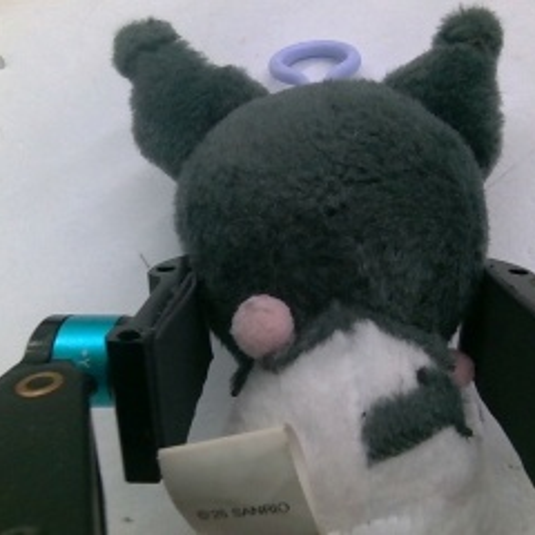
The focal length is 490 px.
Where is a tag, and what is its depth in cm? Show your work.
Pixel: (235, 475)
Opposite edges: (176, 503), (303, 479)
Size in the image = sqrt((303 - 176)^2 + (503 - 479)^2) = 129 px
Real size ≈ 1.6 cm
Distance = focal length * real size / size in the image = 490 * 1.6 / 129 = 6.1 cm
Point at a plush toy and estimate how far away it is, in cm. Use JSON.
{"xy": [326, 172], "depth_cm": 8.1}
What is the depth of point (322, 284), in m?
0.08
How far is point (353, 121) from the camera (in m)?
0.09
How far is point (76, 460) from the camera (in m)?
0.05
